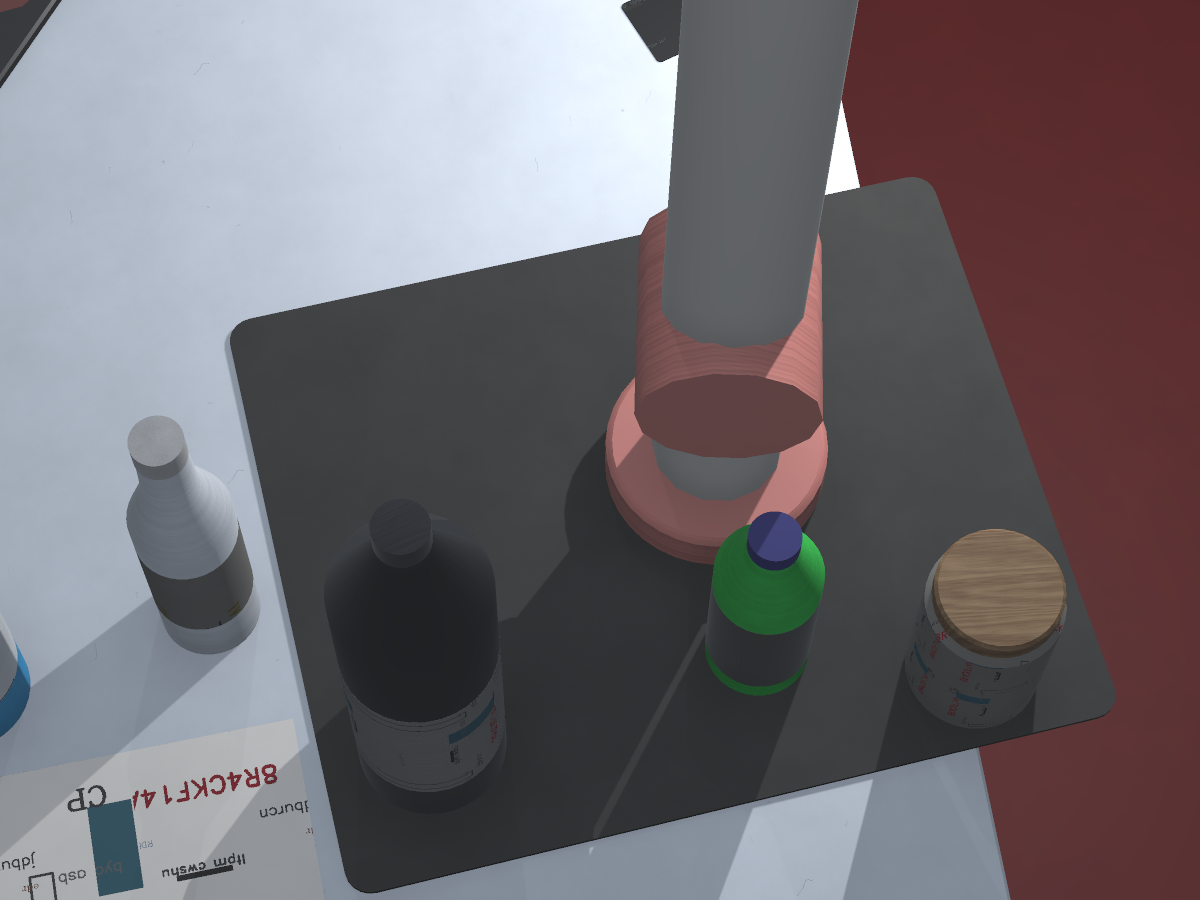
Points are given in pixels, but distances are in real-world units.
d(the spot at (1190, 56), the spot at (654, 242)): 4.2 ft
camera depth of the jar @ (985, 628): 4.7 ft
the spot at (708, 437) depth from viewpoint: 4.8 ft
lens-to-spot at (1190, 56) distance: 8.4 ft
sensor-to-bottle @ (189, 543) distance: 4.7 ft
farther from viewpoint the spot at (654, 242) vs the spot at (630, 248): The spot at (630, 248)
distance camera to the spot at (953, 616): 4.8 ft
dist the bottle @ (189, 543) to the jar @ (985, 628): 1.5 ft
